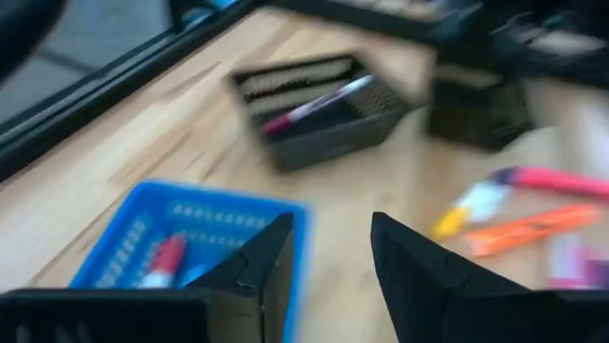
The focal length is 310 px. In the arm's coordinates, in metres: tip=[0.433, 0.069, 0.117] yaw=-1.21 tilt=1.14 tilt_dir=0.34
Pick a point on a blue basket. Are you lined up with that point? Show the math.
Blue basket: at (144, 239)
Where the gripper would land if lowered straight down: (316, 341)
Gap right in the image ~ -0.112 m
Gap up in the image ~ 0.046 m
Image right, in the arm's axes = (cos(yaw), sin(yaw)) = (cos(-1.21), sin(-1.21)) = (0.353, -0.936)
Image up, in the arm's axes = (-sin(yaw), cos(yaw)) = (0.936, 0.353)
Move = gap right * image right + gap up * image up = -0.112 * (0.353, -0.936) + 0.046 * (0.936, 0.353) = (0.004, 0.121) m
New position = tip + move = (0.433, 0.069) + (0.004, 0.121) = (0.437, 0.190) m
Distance to move = sqrt(0.004**2 + 0.121**2) = 0.121 m
Lined up (within 0.02 m)? 0.121 >= 0.02, so no
